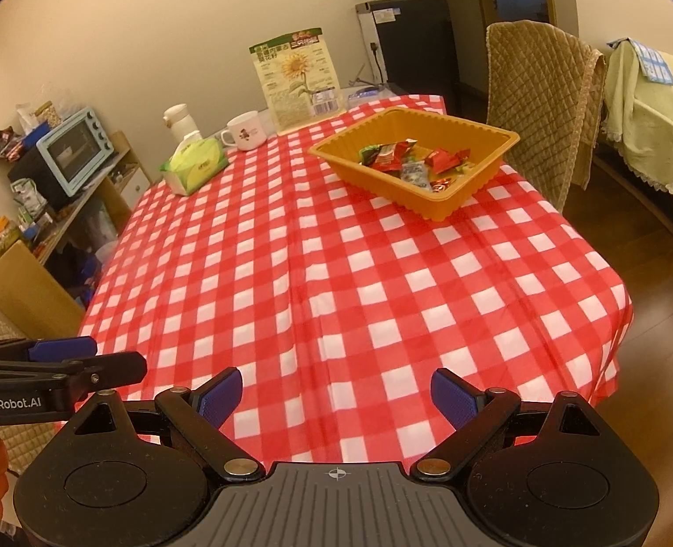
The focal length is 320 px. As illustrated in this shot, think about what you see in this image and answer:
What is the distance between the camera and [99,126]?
1149 millimetres

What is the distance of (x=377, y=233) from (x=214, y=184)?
44.3 cm

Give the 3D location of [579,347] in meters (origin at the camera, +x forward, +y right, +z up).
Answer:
(0.246, 0.233, -0.067)

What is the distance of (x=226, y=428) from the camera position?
288 millimetres

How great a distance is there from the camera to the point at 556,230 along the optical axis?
35.2cm

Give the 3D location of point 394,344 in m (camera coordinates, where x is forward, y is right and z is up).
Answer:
(0.307, 0.056, -0.068)

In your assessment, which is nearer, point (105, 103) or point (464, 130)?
point (464, 130)

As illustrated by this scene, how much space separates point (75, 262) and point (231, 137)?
3.095 feet

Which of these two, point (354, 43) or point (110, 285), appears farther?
point (354, 43)

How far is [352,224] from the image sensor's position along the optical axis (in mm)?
452

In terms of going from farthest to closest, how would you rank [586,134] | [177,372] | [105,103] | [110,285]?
[105,103], [586,134], [110,285], [177,372]

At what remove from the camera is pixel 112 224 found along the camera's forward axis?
1233 millimetres

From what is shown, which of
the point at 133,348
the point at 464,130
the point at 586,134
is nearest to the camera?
the point at 133,348

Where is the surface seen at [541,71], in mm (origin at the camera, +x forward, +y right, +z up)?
(660, 568, 576)

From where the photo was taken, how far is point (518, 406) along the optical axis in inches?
3.09

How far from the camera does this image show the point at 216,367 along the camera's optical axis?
13.53 inches

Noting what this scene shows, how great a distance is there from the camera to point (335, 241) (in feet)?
1.433

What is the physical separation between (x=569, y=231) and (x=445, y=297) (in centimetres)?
20.4

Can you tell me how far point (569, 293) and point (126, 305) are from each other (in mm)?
638

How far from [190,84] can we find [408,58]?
94.4cm

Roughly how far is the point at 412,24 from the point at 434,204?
0.986 metres

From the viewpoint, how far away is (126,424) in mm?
62

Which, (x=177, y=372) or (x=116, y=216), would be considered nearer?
(x=177, y=372)
